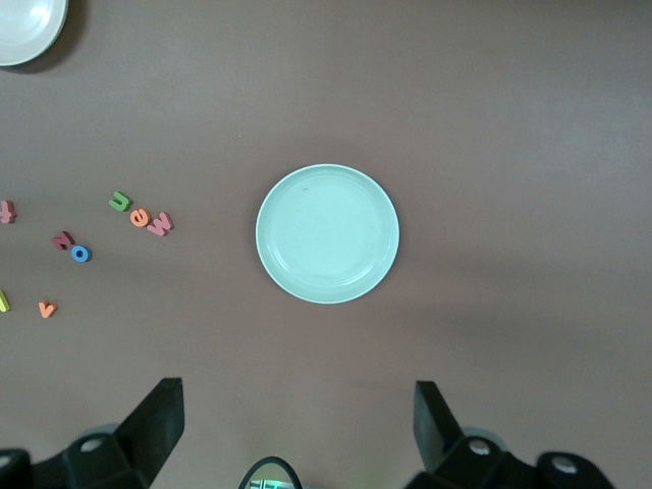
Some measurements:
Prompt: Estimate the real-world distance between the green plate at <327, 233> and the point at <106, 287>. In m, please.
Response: 0.353

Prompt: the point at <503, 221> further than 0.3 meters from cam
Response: Yes.

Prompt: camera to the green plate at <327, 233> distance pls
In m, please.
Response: 0.567

